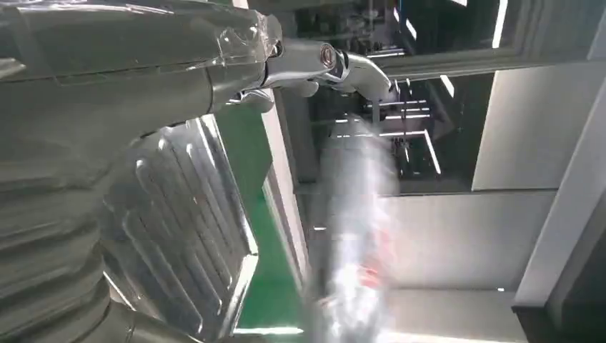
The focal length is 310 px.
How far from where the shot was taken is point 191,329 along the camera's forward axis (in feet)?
1.124

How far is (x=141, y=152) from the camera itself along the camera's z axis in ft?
0.917

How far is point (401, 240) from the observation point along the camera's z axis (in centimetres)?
313.3

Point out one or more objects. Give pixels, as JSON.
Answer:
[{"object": "held parcel", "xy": [357, 236]}, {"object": "scale tray", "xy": [186, 236]}]

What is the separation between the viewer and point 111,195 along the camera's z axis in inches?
9.50

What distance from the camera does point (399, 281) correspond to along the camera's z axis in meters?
3.418

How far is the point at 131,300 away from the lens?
254mm
